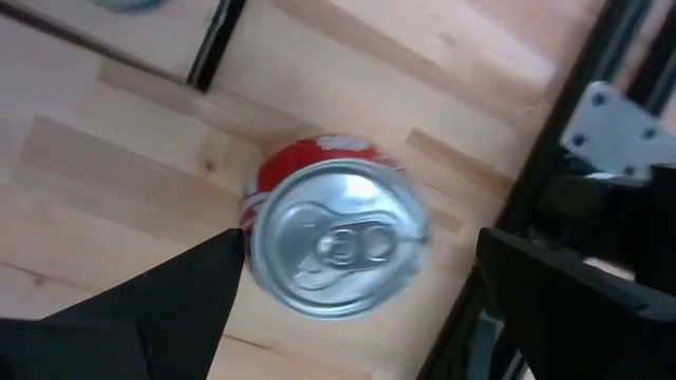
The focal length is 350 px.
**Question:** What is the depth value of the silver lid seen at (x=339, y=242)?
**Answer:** The camera is 104 mm from the silver lid seen at (x=339, y=242).

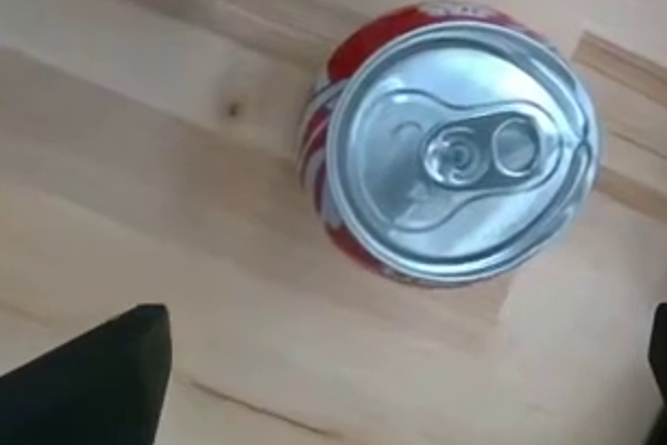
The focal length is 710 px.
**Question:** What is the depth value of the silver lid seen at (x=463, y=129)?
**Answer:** The camera is 141 mm from the silver lid seen at (x=463, y=129).

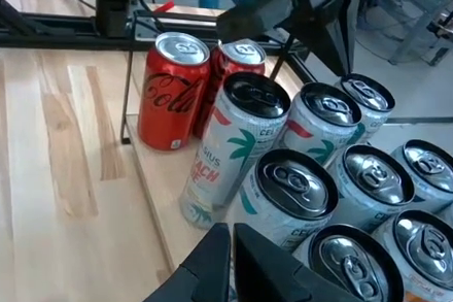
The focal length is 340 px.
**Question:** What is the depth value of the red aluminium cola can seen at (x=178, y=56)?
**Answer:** The camera is 314 mm from the red aluminium cola can seen at (x=178, y=56).

